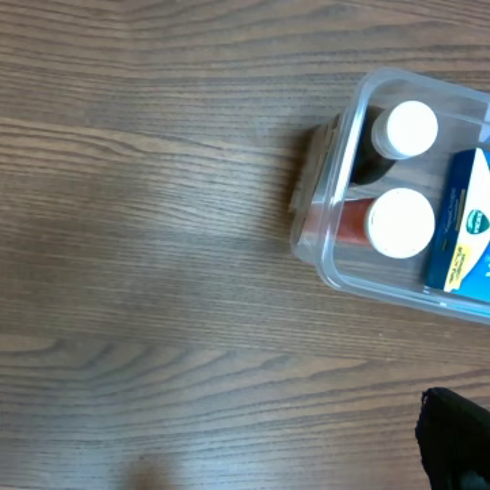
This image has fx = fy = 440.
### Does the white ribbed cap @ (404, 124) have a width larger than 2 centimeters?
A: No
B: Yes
B

